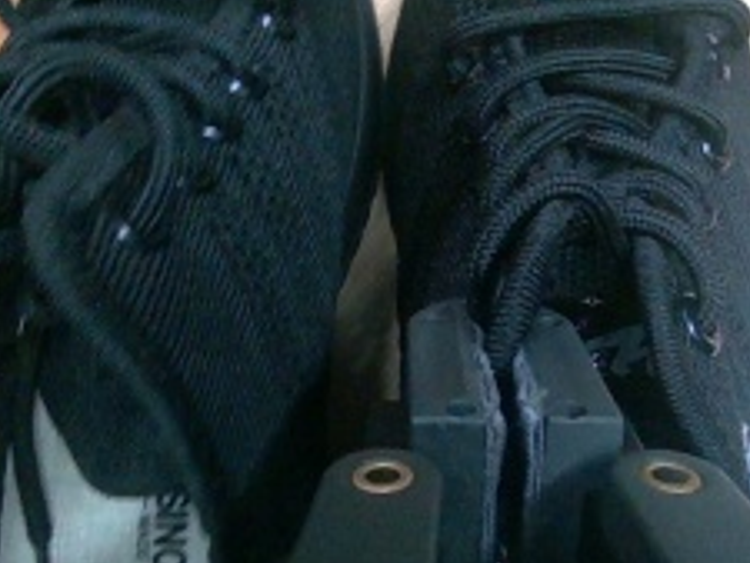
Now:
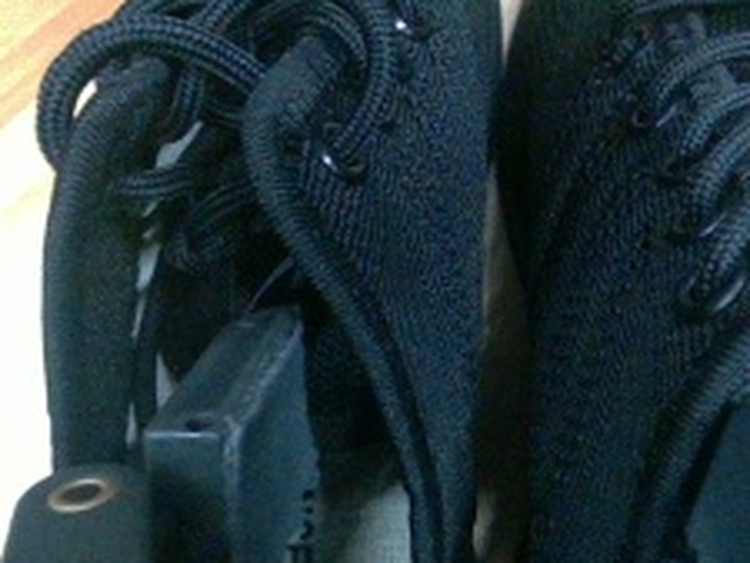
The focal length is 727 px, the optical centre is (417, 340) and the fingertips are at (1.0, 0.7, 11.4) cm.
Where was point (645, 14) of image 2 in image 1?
[469, 39]
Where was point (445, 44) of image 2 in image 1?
[286, 97]
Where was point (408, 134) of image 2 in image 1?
[232, 192]
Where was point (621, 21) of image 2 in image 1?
[450, 46]
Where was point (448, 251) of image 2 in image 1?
[276, 298]
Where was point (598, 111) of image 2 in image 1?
[441, 130]
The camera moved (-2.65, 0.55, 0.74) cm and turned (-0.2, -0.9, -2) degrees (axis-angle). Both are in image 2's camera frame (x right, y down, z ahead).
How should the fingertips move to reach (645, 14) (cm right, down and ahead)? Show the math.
Match in image 1: (469, 39)
Lens distortion: small
Without the rotation = (469, 39) rotated by (0.2, 0.9, 2) degrees = (491, 38)
Shift in x = 491 - 645 = -154 px
Pixels from centre = 491 - 417 = 74 px
Depth = (focal length * move right - pixels from centre * move ahead) / shift = (727 * (-2.65) - 74 * 0.74) / (-154) = (-1926.55 - 54.76) / (-154) = -1981.31 / (-154) = 12.9 cm
Right of the camera = (x - centre x) * depth / focal length = (645 - 417) * 12.9 / 727 = 4.0 cm
Down from the camera = (y - centre y) * depth / focal length = (14 - 340) * 12.9 / 727 = -5.8 cm
From the fingertips = (right, down, depth) - fingertips = (4.0, -5.8, 12.9) - (1.0, 0.7, 11.4) = (3.0, -6.5, 1.5) cm
Between the fingers? no
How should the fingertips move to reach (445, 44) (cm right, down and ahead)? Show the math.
Match in image 1: (286, 97)
Lens distortion: small
Without the rotation = (286, 97) rotated by (0.2, 0.9, 2) degrees = (306, 91)
Shift in x = 306 - 445 = -139 px
Pixels from centre = 306 - 417 = -111 px
Depth = (focal length * move right - pixels from centre * move ahead) / shift = (727 * (-2.65) - (-111) * 0.74) / (-139) = (-1926.55 - (-82.14)) / (-139) = -1844.41 / (-139) = 13.3 cm
Right of the camera = (x - centre x) * depth / focal length = (445 - 417) * 13.3 / 727 = 0.5 cm
Down from the camera = (y - centre y) * depth / focal length = (44 - 340) * 13.3 / 727 = -5.4 cm
From the fingertips = (right, down, depth) - fingertips = (0.5, -5.4, 13.3) - (1.0, 0.7, 11.4) = (-0.5, -6.1, 1.9) cm
Between the fingers? no
